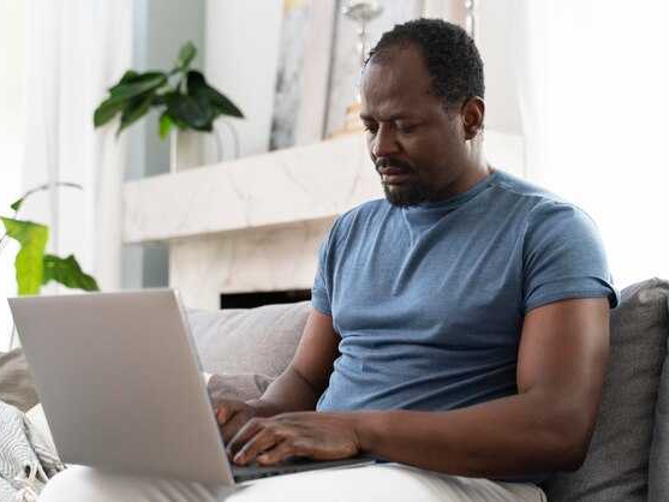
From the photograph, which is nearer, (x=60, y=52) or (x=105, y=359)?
(x=105, y=359)

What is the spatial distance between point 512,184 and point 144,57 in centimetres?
321

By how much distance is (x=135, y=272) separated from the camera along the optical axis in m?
4.62

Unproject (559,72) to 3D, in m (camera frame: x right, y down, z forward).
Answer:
(0.65, -0.51, 3.14)

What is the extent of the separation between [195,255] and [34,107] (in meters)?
0.85

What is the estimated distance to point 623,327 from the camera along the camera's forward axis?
1557mm

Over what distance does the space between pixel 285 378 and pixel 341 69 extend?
2.20 m

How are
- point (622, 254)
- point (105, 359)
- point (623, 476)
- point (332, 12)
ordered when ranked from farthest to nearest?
point (332, 12) → point (622, 254) → point (623, 476) → point (105, 359)

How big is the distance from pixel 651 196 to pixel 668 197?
0.16 ft

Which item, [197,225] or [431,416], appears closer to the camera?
[431,416]

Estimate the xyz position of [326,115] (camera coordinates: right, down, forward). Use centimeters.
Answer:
(-3, -48, 386)

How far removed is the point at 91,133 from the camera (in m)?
4.34

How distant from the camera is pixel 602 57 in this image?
3.04 m

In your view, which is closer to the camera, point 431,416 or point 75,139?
point 431,416

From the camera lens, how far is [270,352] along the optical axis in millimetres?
2157

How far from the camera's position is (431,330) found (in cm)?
155

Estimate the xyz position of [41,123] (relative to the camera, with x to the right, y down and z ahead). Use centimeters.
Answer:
(-114, -50, 426)

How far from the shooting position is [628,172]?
294 cm

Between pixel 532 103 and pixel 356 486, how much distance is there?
7.00ft

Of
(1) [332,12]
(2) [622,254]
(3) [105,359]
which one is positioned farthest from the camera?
(1) [332,12]

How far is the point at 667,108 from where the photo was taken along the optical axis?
9.43ft

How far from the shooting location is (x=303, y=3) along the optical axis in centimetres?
406

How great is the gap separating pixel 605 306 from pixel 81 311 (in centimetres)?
68
